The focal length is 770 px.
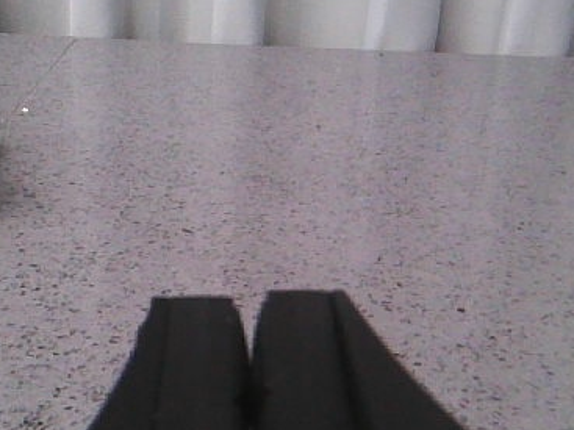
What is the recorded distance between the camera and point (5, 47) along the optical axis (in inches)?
24.70

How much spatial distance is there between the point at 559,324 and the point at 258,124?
0.24 m

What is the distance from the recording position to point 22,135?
454mm

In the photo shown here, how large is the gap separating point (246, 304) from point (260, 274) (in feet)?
0.08

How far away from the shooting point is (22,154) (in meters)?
0.43

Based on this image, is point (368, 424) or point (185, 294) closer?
point (368, 424)

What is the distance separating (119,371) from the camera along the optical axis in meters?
0.27

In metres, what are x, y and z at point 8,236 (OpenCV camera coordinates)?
(-0.126, 0.010, 0.344)

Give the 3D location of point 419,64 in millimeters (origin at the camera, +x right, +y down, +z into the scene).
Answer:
(113, -128, 656)

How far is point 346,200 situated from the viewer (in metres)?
0.40

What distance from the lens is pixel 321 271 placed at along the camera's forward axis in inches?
13.35

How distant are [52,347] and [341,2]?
51.1cm

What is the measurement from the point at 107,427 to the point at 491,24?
0.70 metres

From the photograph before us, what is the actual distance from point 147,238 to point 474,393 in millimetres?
156

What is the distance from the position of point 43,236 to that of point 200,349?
0.27 m

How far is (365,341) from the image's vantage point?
0.314ft

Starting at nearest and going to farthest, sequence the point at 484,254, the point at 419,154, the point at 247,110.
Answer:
the point at 484,254 < the point at 419,154 < the point at 247,110

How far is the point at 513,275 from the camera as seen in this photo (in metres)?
0.35

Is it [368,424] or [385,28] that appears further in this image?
[385,28]

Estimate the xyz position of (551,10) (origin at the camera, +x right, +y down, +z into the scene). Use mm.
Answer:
(237, -185, 701)

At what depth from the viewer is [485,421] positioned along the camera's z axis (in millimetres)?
264

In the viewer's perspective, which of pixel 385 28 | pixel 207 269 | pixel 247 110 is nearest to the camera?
pixel 207 269

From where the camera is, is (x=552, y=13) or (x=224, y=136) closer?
(x=224, y=136)
